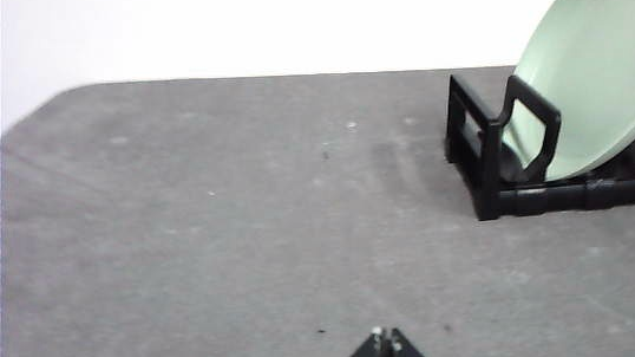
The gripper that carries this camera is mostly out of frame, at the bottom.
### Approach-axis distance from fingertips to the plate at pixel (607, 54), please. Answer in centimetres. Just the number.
34.8

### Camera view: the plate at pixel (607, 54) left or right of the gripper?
right

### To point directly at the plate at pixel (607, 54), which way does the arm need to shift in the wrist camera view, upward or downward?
up

